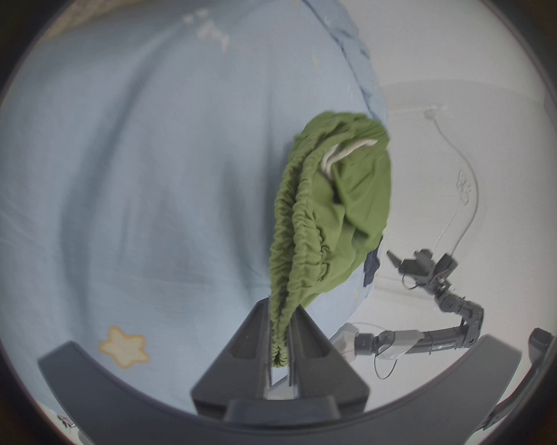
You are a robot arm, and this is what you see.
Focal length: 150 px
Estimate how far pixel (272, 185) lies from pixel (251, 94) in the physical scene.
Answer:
87 millimeters
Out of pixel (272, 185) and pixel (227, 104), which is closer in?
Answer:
pixel (227, 104)
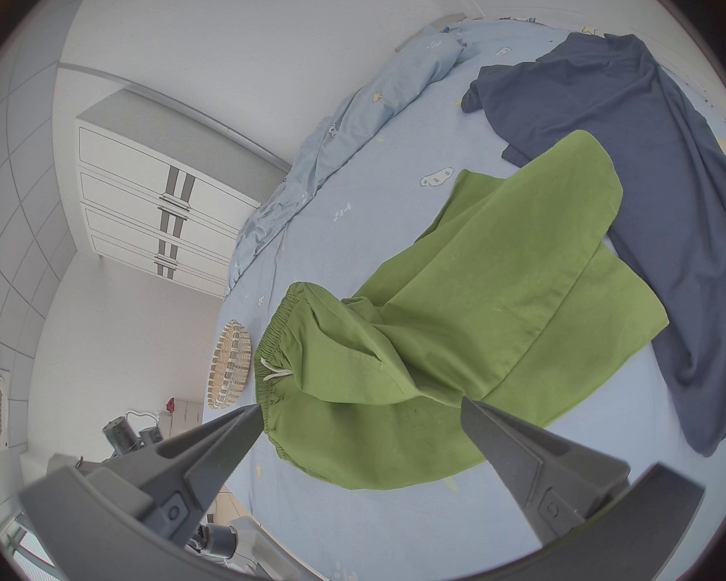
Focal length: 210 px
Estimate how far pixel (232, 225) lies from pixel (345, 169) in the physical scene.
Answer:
1259 millimeters
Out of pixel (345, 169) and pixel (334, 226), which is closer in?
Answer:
pixel (334, 226)
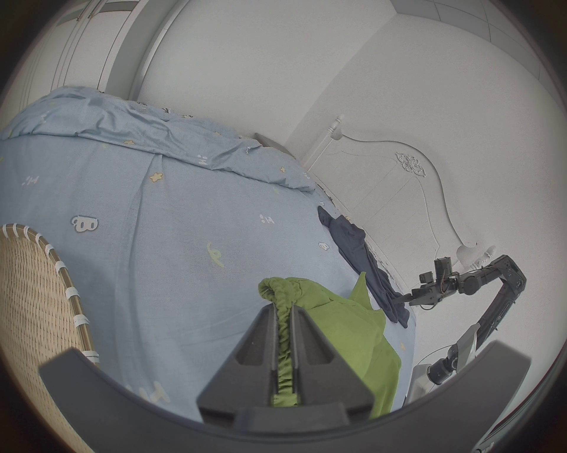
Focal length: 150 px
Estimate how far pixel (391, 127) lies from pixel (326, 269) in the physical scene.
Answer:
1075 millimeters
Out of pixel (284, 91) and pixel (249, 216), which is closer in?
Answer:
pixel (249, 216)
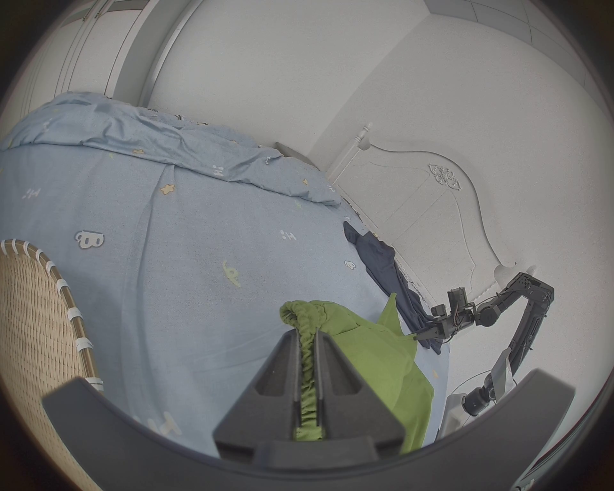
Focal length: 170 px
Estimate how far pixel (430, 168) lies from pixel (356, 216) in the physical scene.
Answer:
546 millimeters
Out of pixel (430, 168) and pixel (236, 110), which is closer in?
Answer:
pixel (430, 168)
